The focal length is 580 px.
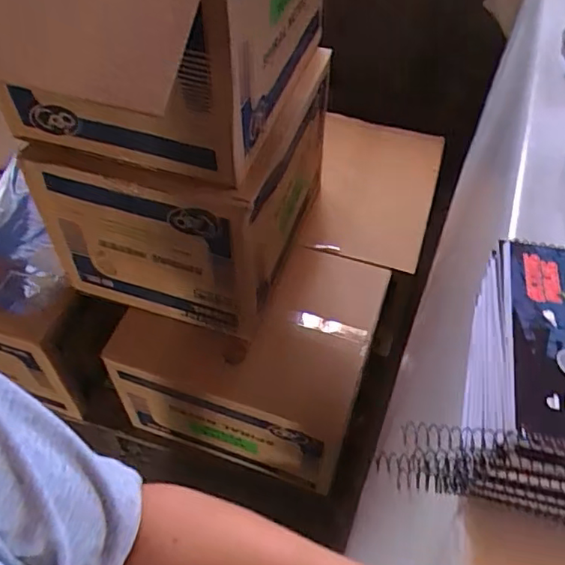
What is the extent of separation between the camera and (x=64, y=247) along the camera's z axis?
0.903m

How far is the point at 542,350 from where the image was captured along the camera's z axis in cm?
34.9

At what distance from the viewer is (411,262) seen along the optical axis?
1110 mm

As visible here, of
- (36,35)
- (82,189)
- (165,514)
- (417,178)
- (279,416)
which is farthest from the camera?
(417,178)

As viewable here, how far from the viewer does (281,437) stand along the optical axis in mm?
927

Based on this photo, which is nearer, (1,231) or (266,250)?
(266,250)

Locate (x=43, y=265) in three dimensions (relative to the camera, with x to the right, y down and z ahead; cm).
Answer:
(-46.0, -3.2, 111.9)

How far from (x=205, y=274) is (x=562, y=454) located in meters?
0.600

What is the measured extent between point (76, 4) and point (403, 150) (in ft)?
2.694

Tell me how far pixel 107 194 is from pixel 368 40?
3.380 ft

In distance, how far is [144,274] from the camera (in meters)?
0.894

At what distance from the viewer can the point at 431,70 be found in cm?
154.7

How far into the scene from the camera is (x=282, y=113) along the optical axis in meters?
0.808

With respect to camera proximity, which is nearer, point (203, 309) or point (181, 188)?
point (181, 188)

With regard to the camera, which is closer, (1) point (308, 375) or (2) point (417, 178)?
(1) point (308, 375)

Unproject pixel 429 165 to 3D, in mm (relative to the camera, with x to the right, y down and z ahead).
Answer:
(302, -239, 1195)

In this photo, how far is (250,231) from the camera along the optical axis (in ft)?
2.520

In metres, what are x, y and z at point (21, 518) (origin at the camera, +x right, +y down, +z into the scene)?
(-0.126, 0.114, 0.281)

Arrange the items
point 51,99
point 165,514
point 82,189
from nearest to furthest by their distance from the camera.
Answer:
point 165,514, point 51,99, point 82,189

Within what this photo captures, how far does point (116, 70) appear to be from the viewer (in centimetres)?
52.5

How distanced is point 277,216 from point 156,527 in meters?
0.575

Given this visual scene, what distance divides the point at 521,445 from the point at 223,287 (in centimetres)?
58.2

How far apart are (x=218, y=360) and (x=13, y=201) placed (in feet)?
1.740
